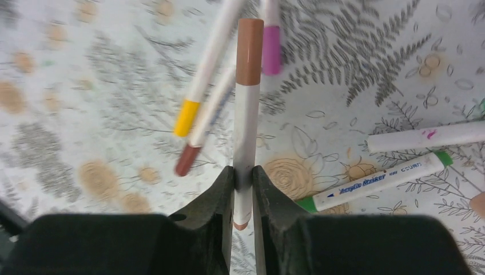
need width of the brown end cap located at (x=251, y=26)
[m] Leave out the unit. 0.012
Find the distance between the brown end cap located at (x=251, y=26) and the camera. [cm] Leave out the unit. 11.2
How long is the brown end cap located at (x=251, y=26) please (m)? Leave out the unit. 0.030
